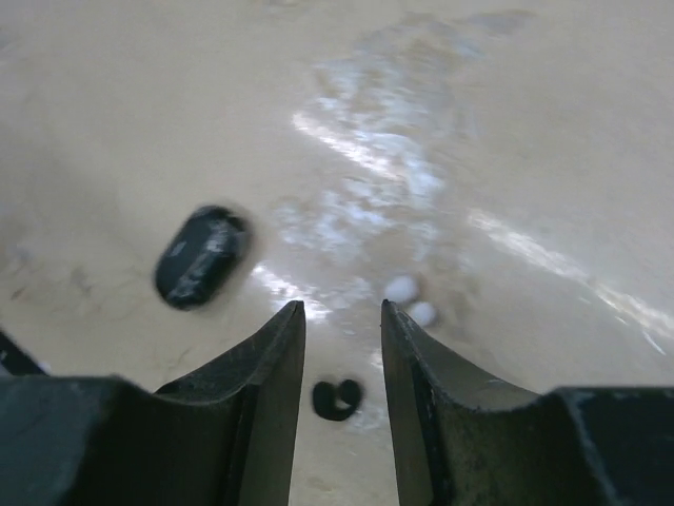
The distance between the lens and the small black earbud located at 337,399 is 0.22 m.
Measured from the camera, the closer of pixel 156,295 and pixel 648,41 is pixel 648,41.
The 3D distance between the small black earbud located at 337,399 and the desk located at 527,127 comes to 0.17 m.
The distance between the lens and the desk located at 527,127 is 0.20 m.
The z-distance from the camera to pixel 152,59 is 0.27 m.
The camera is separated from pixel 480,317 by 0.21 m.
Of pixel 273,343 and pixel 356,177, the shallower in depth is pixel 273,343.
